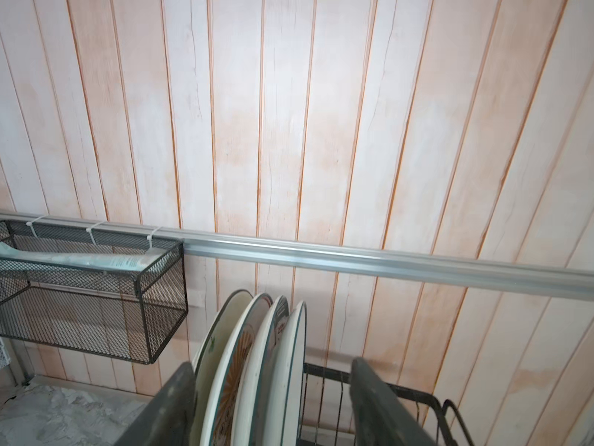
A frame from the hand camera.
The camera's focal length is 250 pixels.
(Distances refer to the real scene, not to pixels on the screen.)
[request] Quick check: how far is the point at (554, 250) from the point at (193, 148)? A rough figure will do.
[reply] 56 cm.
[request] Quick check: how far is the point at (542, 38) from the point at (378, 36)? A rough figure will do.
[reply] 18 cm.
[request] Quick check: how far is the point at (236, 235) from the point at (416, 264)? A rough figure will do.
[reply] 28 cm.
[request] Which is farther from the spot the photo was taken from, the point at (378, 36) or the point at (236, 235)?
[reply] The point at (236, 235).
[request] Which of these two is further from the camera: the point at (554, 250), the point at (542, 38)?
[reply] The point at (554, 250).
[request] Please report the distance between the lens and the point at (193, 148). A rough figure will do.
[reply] 39 cm.
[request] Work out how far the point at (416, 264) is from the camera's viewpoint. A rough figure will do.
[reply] 38 cm.
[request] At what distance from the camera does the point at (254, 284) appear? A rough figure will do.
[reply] 46 cm.
